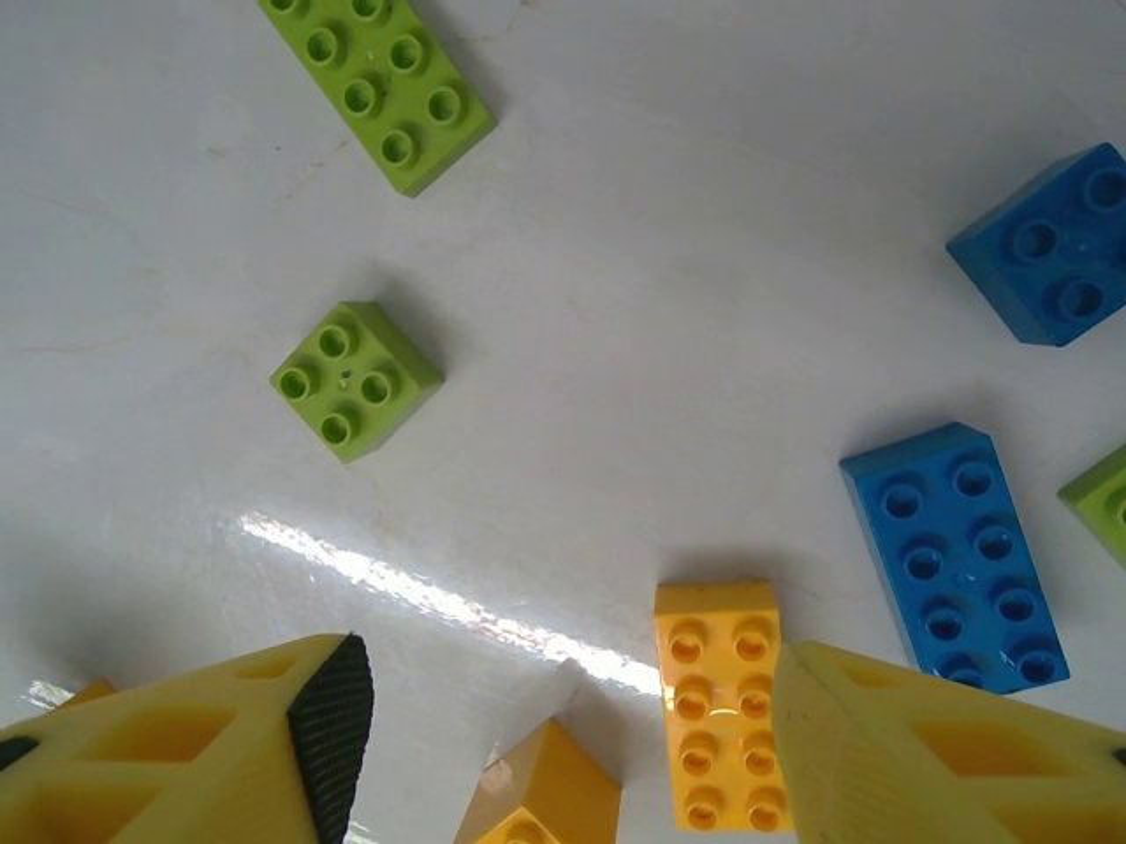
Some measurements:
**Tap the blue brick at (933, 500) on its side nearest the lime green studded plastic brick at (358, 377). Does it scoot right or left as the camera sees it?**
right

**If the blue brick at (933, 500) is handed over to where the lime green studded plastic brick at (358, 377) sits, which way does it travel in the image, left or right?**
left

